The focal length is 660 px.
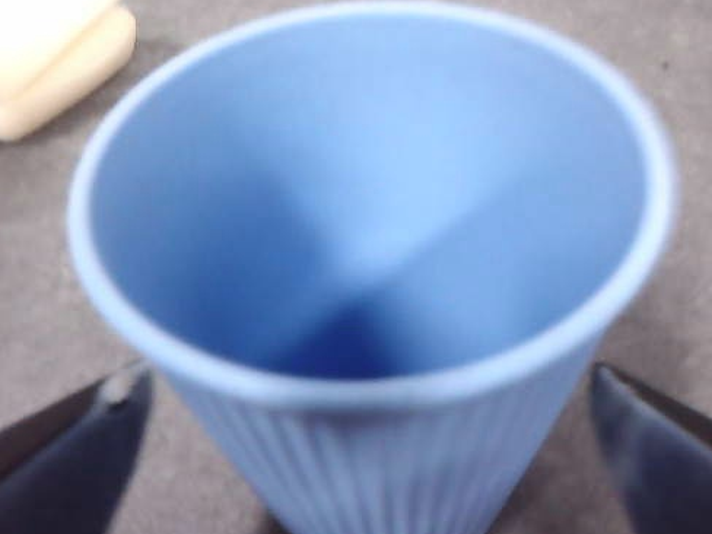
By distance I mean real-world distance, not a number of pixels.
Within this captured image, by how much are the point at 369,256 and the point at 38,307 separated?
0.414 feet

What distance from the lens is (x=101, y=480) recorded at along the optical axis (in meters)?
0.11

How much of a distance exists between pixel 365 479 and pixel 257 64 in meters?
0.07

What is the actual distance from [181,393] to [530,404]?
4.4cm

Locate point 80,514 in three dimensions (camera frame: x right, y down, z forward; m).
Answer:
(-0.043, 0.039, 0.107)

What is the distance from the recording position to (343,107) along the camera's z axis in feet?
0.41

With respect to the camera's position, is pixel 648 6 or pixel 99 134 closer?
pixel 99 134

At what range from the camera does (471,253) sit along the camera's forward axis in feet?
0.45

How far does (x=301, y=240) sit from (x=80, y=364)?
0.10 m

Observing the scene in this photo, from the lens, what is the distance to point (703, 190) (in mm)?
233

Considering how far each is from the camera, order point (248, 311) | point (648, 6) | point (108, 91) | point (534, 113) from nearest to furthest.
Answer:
point (534, 113)
point (248, 311)
point (108, 91)
point (648, 6)

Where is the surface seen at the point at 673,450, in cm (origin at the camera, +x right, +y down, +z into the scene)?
(5.0, 2.9, 10.4)

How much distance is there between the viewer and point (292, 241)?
141 millimetres

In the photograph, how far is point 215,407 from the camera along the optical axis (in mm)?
79

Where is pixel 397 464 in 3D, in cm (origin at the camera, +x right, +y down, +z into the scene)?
(0.5, 2.5, 8.3)

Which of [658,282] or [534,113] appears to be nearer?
[534,113]

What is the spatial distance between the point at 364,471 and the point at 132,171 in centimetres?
5.7

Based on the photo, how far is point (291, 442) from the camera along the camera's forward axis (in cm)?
8.0

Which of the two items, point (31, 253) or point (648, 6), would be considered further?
point (648, 6)

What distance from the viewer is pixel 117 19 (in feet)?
0.93

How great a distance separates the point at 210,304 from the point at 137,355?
0.293 ft

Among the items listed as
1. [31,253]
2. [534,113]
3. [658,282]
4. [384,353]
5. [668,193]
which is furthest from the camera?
[31,253]

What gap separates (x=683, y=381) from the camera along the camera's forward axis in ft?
0.61
